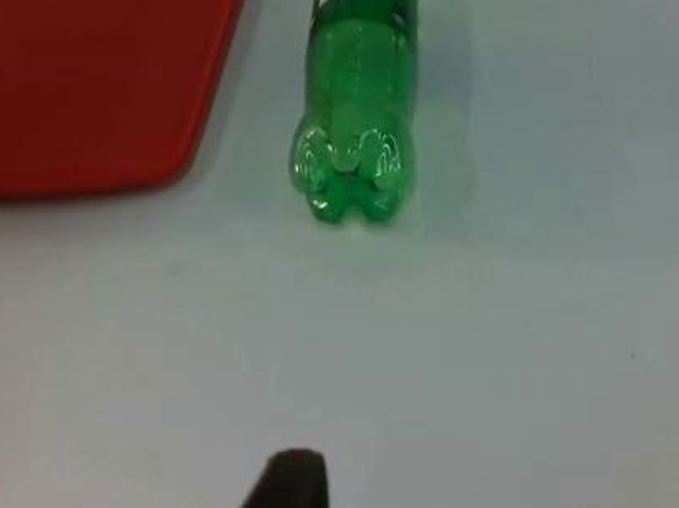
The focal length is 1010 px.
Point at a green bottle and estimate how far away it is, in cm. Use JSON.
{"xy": [353, 148], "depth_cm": 48.0}
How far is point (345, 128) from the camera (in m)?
0.485
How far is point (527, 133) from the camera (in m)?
0.546
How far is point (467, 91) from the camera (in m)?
0.570
